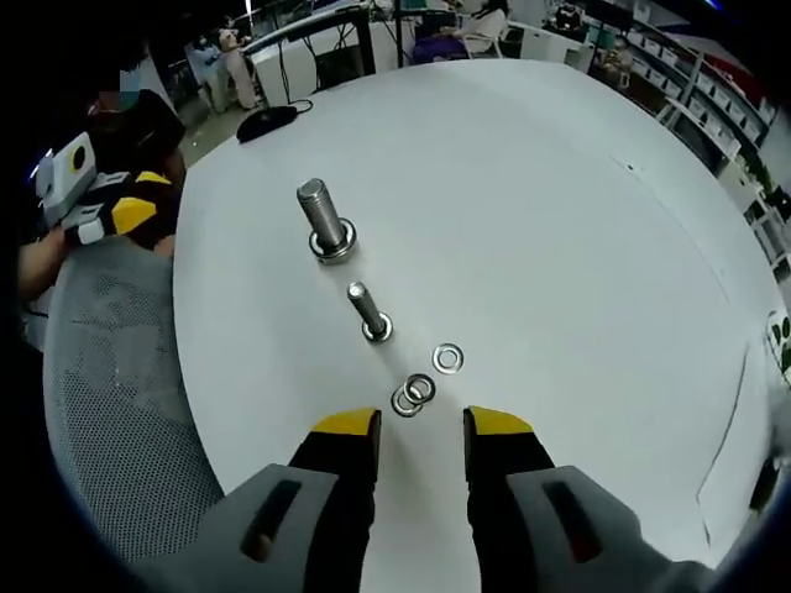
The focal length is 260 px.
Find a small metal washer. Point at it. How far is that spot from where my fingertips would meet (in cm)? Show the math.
Where the fingertips would meet: at (432, 402), depth ≈ 12.8 cm
Small metal washer: at (443, 349), depth ≈ 16.3 cm
Forward = object depth - fingertip depth = 16.3 - 12.8 = 3.5 cm
Right of the fingertips ≈ 0.9 cm
Down from the fingertips ≈ -2.2 cm
Straight-line distance = sqrt(forward^2 + right^2 + down^2) = sqrt(3.5^2 + 0.9^2 + (-2.2)^2) = 4.2 cm
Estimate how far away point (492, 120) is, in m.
0.281
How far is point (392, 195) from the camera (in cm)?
22.3
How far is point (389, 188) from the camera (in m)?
0.227
